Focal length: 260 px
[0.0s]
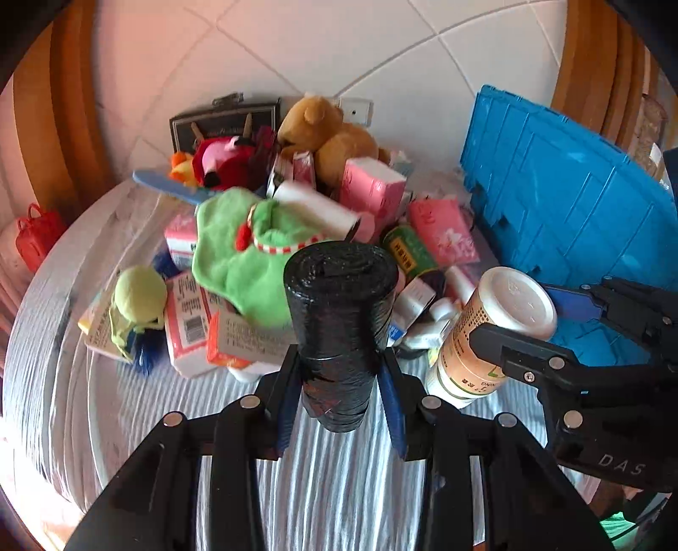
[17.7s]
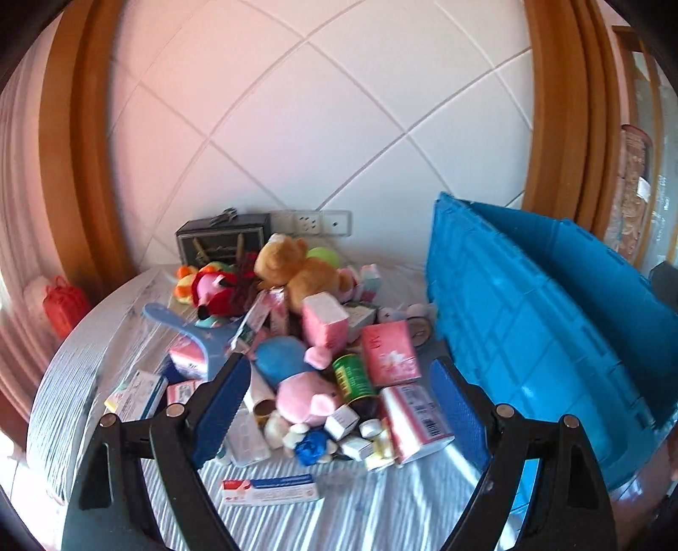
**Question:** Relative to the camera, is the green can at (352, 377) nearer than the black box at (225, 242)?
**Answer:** Yes

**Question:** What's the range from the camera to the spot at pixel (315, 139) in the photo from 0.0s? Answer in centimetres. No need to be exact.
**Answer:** 34

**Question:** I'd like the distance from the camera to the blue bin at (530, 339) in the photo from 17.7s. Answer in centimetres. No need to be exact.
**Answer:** 19

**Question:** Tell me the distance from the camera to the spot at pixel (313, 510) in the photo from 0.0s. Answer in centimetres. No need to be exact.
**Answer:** 18

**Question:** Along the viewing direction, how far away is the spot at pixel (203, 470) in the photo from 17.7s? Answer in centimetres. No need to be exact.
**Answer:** 28

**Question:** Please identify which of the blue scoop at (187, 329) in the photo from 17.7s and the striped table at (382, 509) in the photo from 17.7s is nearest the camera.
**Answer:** striped table

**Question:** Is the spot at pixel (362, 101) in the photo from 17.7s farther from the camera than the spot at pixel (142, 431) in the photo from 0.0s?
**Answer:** Yes

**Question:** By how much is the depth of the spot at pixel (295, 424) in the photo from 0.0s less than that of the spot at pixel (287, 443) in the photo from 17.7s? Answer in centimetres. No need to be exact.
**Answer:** 8

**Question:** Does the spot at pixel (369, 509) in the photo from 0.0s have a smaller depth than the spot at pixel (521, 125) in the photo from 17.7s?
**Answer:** Yes

